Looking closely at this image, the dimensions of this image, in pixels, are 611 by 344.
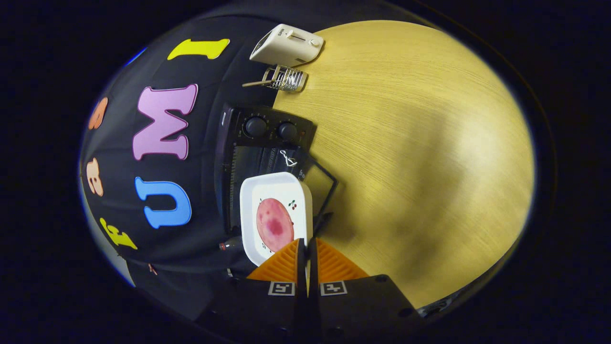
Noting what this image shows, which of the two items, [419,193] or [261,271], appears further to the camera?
[419,193]

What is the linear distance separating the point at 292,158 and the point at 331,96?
0.155 m

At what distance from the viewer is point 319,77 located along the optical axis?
0.818 ft

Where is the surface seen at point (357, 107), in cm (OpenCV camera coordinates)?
(7.0, -11.6, 20.1)

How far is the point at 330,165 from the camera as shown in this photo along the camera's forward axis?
244mm

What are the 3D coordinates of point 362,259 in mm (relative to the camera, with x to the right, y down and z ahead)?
(83, 154, 200)

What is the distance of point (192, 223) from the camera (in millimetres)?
605

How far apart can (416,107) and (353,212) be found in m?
0.190

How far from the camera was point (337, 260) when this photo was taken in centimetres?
9.7

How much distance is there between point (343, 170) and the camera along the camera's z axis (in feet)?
0.739

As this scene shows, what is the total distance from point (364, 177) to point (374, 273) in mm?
179

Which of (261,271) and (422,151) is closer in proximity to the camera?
(261,271)

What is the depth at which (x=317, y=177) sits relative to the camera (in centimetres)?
26.9

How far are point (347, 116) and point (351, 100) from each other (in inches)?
1.29

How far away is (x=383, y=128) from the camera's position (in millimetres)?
175

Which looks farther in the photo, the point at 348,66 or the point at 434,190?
the point at 348,66

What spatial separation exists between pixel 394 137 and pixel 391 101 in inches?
2.38

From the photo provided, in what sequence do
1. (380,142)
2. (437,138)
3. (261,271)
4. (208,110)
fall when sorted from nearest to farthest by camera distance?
(261,271)
(437,138)
(380,142)
(208,110)

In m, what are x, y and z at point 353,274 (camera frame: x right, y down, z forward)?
(0.029, 0.075, 0.076)

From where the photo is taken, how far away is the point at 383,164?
0.593 feet

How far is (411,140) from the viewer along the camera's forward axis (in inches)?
5.91

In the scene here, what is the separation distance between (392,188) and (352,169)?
6.6cm

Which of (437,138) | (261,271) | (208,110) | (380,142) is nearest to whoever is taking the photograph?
(261,271)
